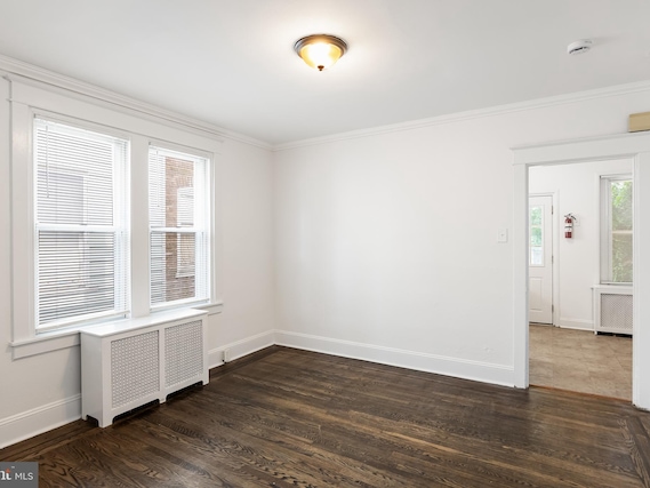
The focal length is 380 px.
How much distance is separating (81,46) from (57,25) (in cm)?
24

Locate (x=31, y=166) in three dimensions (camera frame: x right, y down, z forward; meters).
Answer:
(-2.17, -0.58, 2.81)

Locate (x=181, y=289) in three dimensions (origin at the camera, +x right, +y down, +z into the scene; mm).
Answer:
(-1535, 487, 4049)

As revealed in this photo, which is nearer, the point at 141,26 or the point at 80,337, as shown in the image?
the point at 141,26

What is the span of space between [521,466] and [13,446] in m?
3.41

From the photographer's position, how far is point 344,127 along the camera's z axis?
438 cm

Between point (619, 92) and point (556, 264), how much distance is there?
11.7 feet

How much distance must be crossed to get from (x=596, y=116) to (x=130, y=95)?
4089 mm

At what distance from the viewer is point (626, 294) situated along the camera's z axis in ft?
17.8

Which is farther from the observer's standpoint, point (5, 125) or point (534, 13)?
point (5, 125)

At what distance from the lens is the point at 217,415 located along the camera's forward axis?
10.2ft

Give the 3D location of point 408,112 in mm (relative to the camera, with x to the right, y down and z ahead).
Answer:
(852, -1342, 3876)

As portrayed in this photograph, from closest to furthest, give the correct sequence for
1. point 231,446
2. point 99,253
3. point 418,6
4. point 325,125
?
point 418,6
point 231,446
point 99,253
point 325,125

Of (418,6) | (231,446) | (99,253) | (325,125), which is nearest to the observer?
(418,6)

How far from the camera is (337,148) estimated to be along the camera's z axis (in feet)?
15.4

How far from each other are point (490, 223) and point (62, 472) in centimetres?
393

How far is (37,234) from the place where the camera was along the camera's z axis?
9.40 feet

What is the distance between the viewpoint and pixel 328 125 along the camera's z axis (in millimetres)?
4285

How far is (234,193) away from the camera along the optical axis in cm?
459

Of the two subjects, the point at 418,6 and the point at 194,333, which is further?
the point at 194,333

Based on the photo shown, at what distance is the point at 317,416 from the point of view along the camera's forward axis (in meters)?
3.07

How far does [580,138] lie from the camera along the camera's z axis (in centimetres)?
337

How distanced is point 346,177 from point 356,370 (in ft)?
7.38
